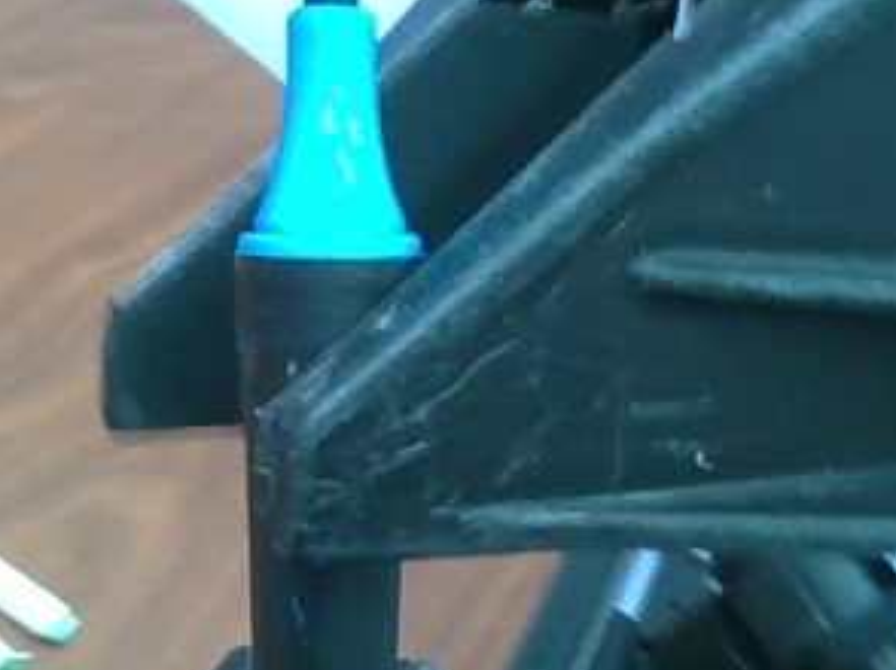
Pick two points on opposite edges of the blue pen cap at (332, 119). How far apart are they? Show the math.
Real size: about 2.3 cm
Opposite edges: (328, 256), (336, 0)
Size in the image = sqrt((336 - 328)^2 + (256 - 0)^2) = 256 px
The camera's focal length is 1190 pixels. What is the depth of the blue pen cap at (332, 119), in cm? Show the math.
Depth = focal length * real size / size in the image = 1190 * 2.3 / 256 = 10.7 cm
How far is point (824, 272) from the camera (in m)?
0.11
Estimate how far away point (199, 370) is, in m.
0.14
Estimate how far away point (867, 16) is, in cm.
9.7
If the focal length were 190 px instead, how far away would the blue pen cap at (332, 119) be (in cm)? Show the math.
Depth = focal length * real size / size in the image = 190 * 2.3 / 256 = 1.7 cm
